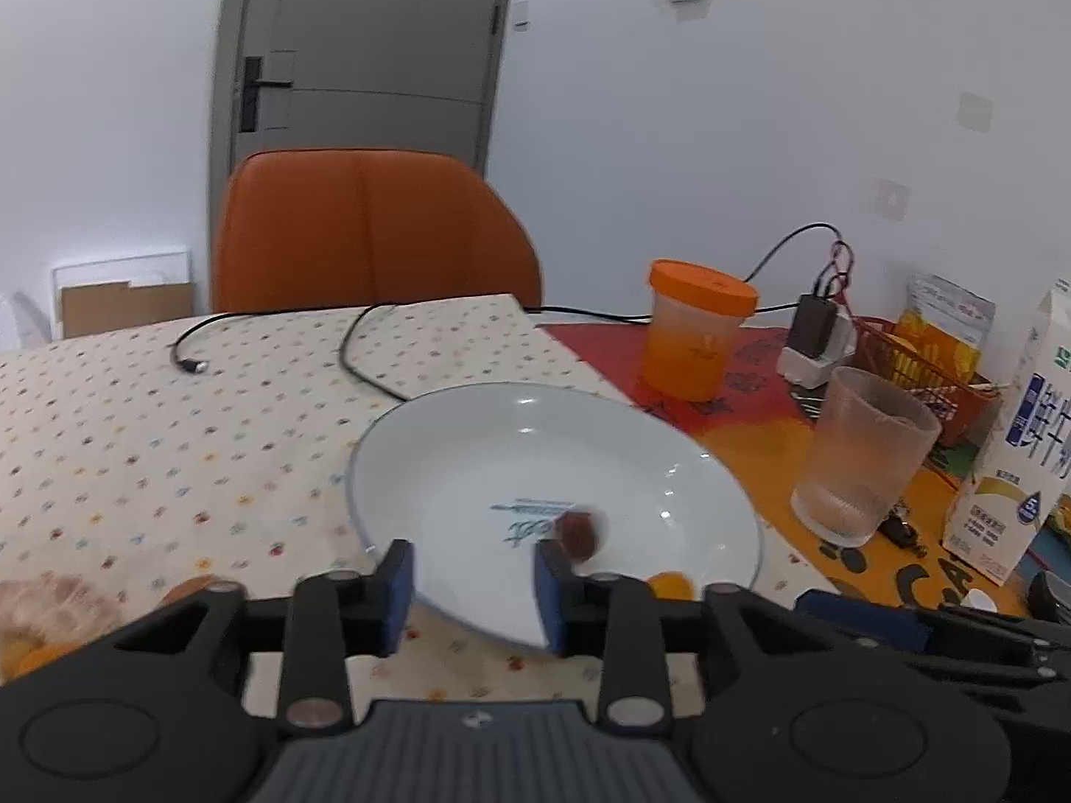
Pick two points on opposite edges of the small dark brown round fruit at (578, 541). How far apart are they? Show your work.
Actual size ≈ 2.5 cm
Endpoints: (574, 510), (581, 561)
Size in pixels = sqrt((581 - 574)^2 + (561 - 510)^2) = 51 px
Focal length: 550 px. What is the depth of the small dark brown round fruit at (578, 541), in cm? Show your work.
Depth = focal length * actual size / size in pixels = 550 * 2.5 / 51 = 27.0 cm
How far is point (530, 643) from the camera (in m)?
0.18
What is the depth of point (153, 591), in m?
0.21
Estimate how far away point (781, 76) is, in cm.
68.9
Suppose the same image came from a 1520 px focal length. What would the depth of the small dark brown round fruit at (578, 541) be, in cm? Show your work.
Depth = focal length * actual size / size in pixels = 1520 * 2.5 / 51 = 74.5 cm
